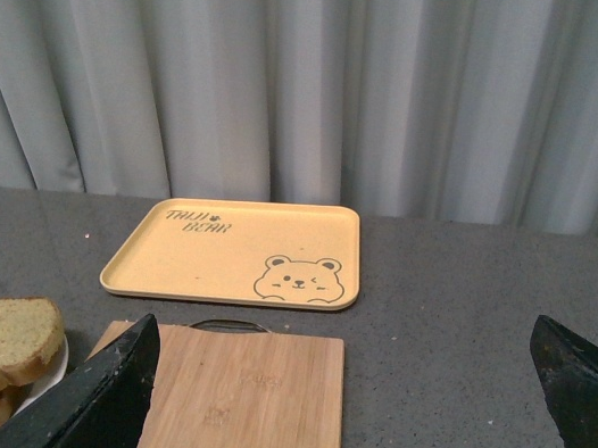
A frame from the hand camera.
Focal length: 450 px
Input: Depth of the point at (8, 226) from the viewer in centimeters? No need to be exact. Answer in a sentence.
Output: The point at (8, 226) has a depth from the camera of 67cm.
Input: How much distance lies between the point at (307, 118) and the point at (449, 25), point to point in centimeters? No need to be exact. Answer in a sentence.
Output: The distance from the point at (307, 118) to the point at (449, 25) is 22cm.
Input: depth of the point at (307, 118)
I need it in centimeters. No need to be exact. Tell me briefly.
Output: Measured from the camera, the point at (307, 118) is 64cm away.
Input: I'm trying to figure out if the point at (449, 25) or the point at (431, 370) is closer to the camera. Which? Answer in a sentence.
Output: Looking at the point at (449, 25) and the point at (431, 370), the camera sits closer to the point at (431, 370).
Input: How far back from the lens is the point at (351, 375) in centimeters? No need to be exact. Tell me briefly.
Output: The point at (351, 375) appears at a camera distance of 42cm.
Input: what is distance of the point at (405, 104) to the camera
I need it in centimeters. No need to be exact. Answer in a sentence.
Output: The point at (405, 104) has a depth from the camera of 61cm.
